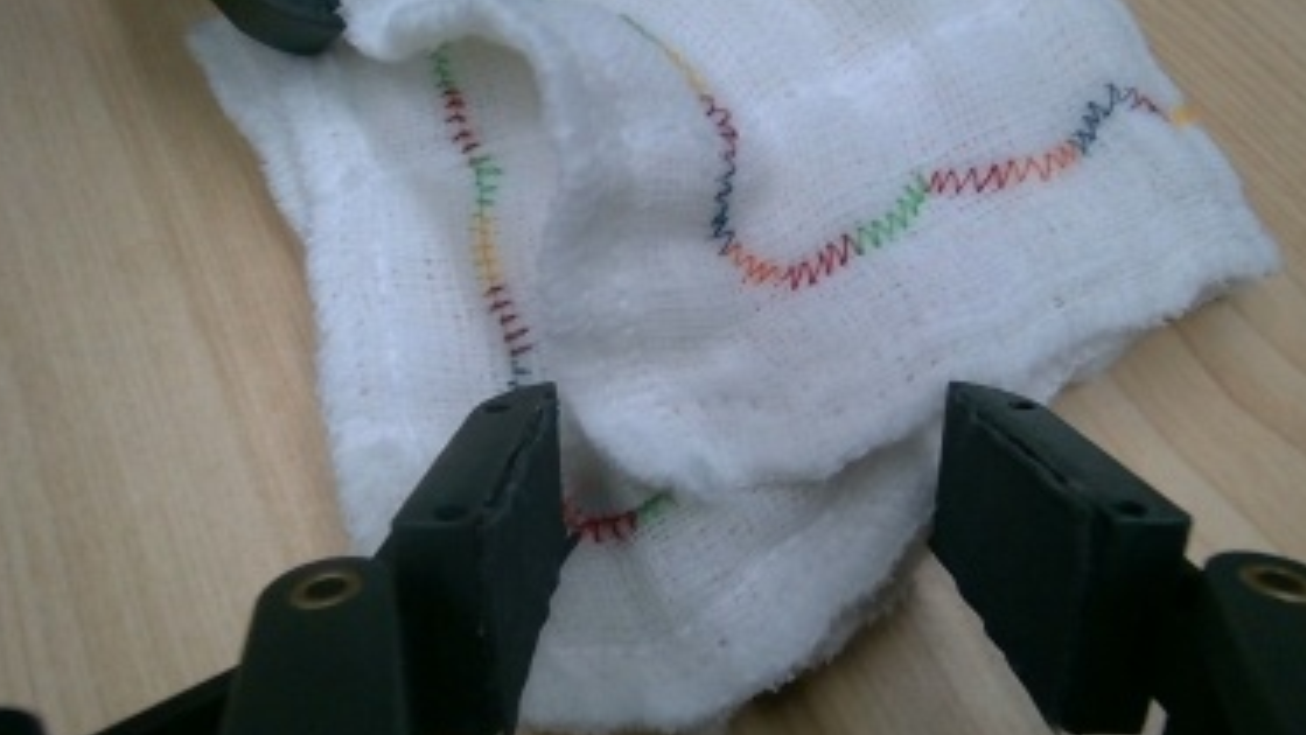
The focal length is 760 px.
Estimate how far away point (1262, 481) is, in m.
0.123
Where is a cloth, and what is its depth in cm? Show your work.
Position in the image: (751, 197)
Opposite edges: (326, 407), (1195, 124)
Span in pixels = √((1195 − 326)² + (407 − 124)²) = 914 px
Real span ≈ 14.2 cm
Distance from the camera = focal length × real span / span in pixels = 760 × 14.2 / 914 = 11.8 cm
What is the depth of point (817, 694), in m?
0.107
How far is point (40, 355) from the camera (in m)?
0.121
